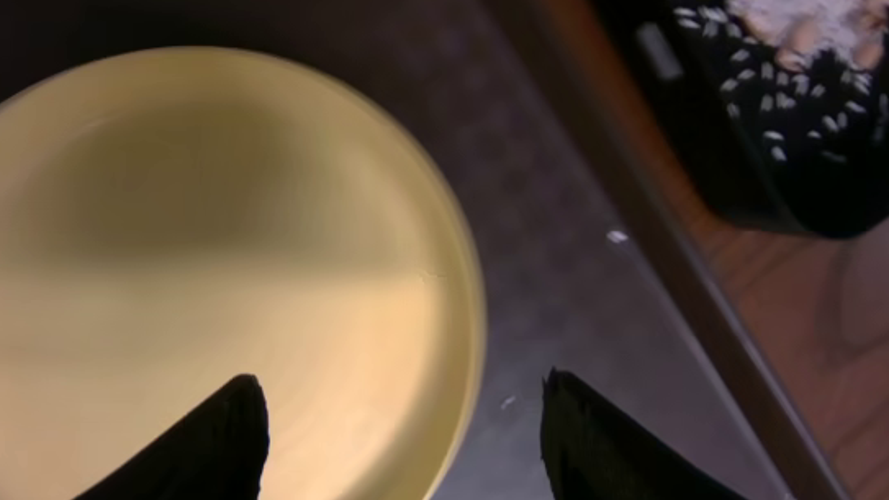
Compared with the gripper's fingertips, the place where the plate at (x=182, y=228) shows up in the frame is higher.
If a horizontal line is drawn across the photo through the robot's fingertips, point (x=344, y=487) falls below it.
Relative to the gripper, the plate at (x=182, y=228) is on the left.
